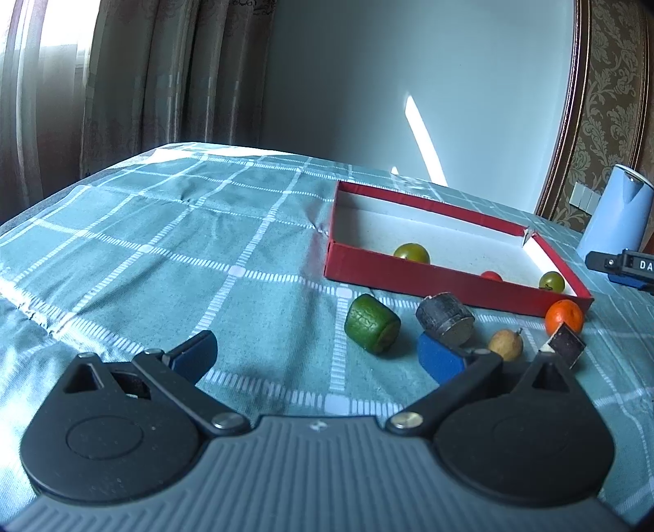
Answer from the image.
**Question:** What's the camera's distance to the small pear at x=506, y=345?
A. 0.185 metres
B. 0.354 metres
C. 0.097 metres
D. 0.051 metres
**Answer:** A

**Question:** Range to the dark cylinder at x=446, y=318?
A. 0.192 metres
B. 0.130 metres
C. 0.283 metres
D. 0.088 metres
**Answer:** A

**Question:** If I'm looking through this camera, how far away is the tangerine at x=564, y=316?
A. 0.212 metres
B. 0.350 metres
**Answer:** A

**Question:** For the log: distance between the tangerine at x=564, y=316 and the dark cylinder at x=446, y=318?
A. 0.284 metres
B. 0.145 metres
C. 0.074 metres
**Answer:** B

